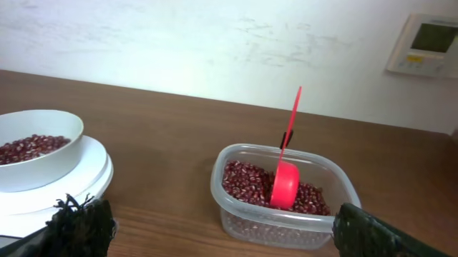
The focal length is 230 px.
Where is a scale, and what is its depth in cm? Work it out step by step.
Location: (425, 52)
Edge pixels: (421, 75), (427, 14)
Size in pixels = √((427 - 421)² + (75 - 14)²) = 61 px
Physical size ≈ 13.2 cm
Distance = focal length · physical size / size in pixels = 230 · 13.2 / 61 = 49.8 cm
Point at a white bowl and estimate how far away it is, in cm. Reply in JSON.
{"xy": [26, 175], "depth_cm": 23.2}
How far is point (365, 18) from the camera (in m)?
0.505
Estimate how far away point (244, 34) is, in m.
0.546
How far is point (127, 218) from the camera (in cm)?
28.0
